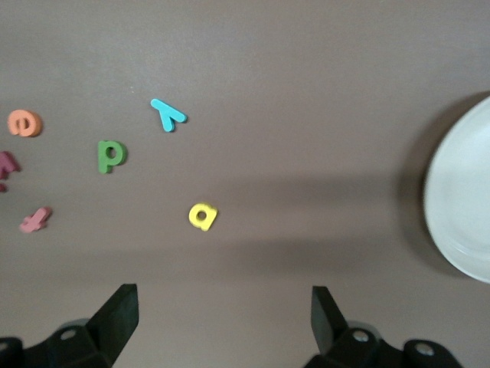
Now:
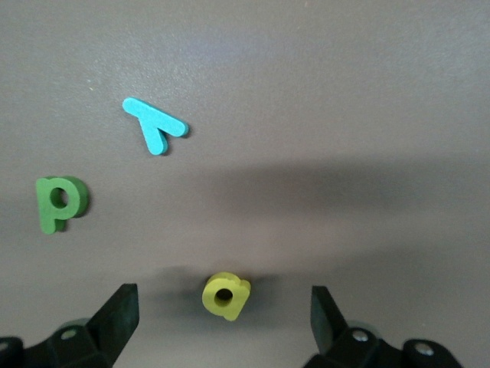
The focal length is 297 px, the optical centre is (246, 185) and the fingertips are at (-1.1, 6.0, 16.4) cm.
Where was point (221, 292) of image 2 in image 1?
[200, 213]
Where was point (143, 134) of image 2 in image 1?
[161, 120]
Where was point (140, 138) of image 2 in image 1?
[159, 121]
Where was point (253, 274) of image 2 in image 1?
[219, 205]
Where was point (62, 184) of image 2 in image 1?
[113, 145]
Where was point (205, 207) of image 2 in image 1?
[193, 163]
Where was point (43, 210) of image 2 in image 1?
[100, 159]
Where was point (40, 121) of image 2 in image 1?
[101, 108]
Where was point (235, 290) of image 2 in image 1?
[208, 212]
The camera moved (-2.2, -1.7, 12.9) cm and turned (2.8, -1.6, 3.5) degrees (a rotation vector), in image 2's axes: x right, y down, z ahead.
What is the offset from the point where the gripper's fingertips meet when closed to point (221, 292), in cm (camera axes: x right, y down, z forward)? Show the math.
Same point in image 1: (200, 213)
Lens distortion: small
Without the rotation = (200, 213) rotated by (-2.8, 1.6, -3.5) degrees = (210, 230)
Parallax in y = 230 − 292 = -62 px
Pixels from centre = 230 − 185 = 45 px
Depth = (focal length × move down − pixels from centre × move ahead) / parallax = (297 × (-1.7) − 45 × 12.9) / (-62) = (-504.9 − 580.5) / (-62) = -1085.4 / (-62) = 17.5 cm
Right of the camera = (x − centre x) × depth / focal length = (221 − 246) × 17.5 / 297 = -1.5 cm
Down from the camera = (y − centre y) × depth / focal length = (292 − 185) × 17.5 / 297 = 6.3 cm
Offset = (right, down, depth) − fingertips = (-1.5, 6.3, 17.5) − (-1.1, 6.0, 16.4) = (-0.4, 0.3, 1.1) cm
Would the fingertips close on that exact spot? maybe
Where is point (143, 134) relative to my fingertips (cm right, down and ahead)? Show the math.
Same point in image 1: (161, 120)
Lens distortion: small
Without the rotation = (161, 120) rotated by (-2.8, 1.6, -3.5) degrees = (167, 140)
Parallax in x = 167 − 143 = 24 px
Pixels from centre = 167 − 246 = -79 px
Depth = (focal length × move right − pixels from centre × move ahead) / parallax = (297 × (-2.2) − (-79) × 12.9) / 24 = (-653.4 − (-1019.1)) / 24 = 365.7 / 24 = 15.2 cm
Right of the camera = (x − centre x) × depth / focal length = (143 − 246) × 15.2 / 297 = -5.3 cm
Down from the camera = (y − centre y) × depth / focal length = (134 − 185) × 15.2 / 297 = -2.6 cm
Offset = (right, down, depth) − fingertips = (-5.3, -2.6, 15.2) − (-1.1, 6.0, 16.4) = (-4.2, -8.6, -1.2) cm
Would the fingertips close on that exact spot? no
